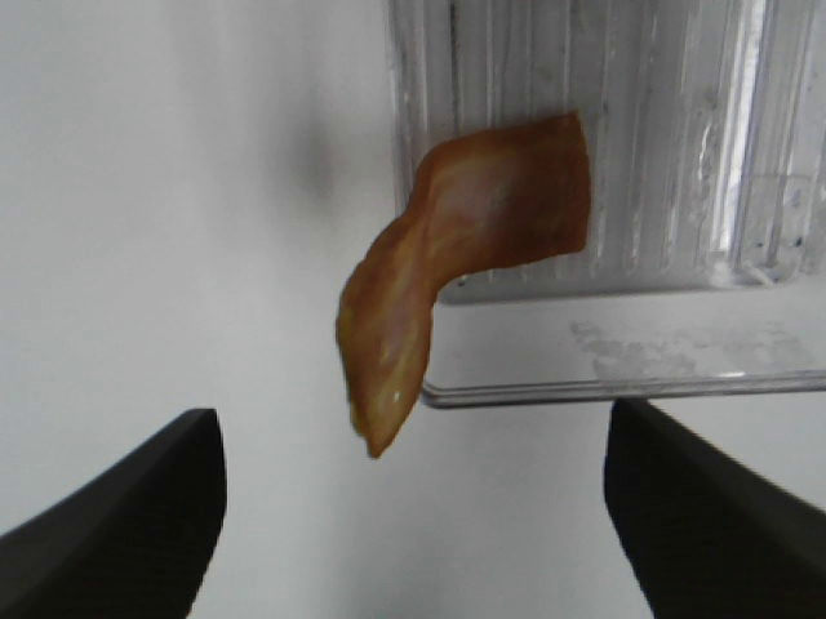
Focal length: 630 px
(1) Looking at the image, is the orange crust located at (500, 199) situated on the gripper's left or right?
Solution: Right.
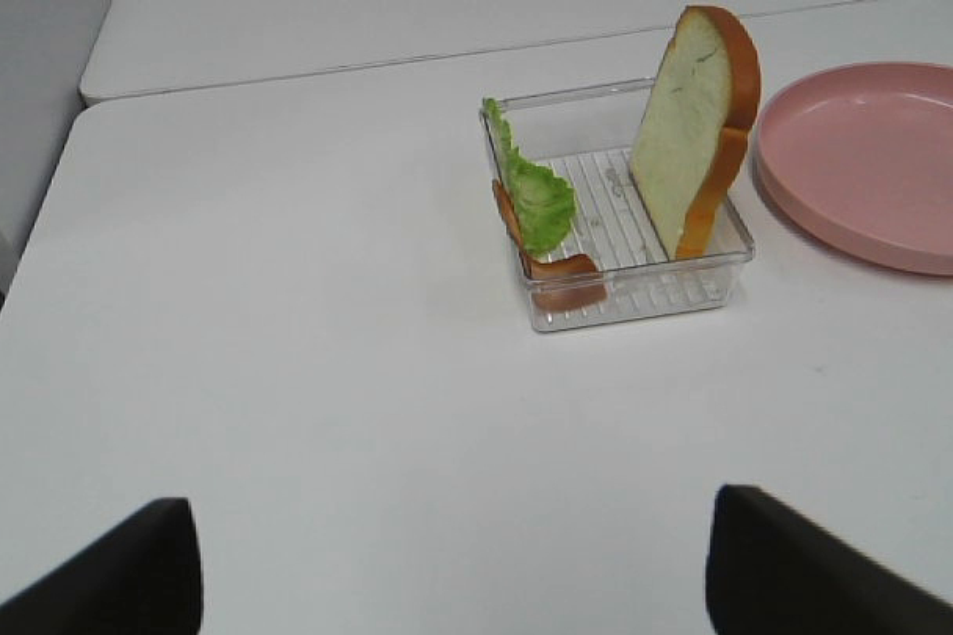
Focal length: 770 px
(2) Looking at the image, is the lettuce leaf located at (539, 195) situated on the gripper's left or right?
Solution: Right.
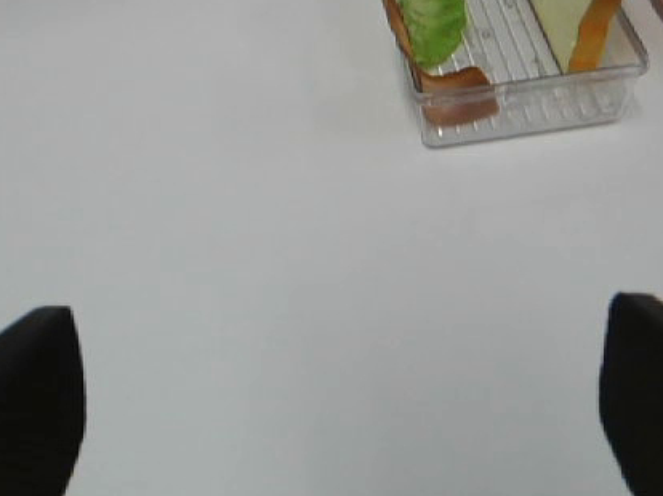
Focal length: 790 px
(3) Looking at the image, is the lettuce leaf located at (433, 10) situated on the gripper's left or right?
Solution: Right.
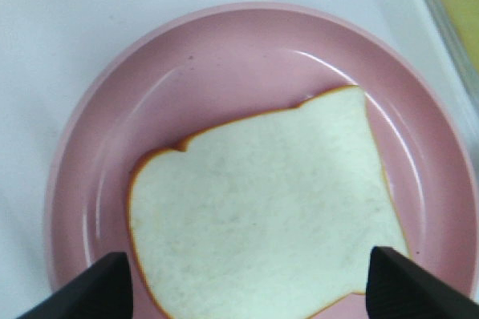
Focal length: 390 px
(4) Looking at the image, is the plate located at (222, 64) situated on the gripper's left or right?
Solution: Left.
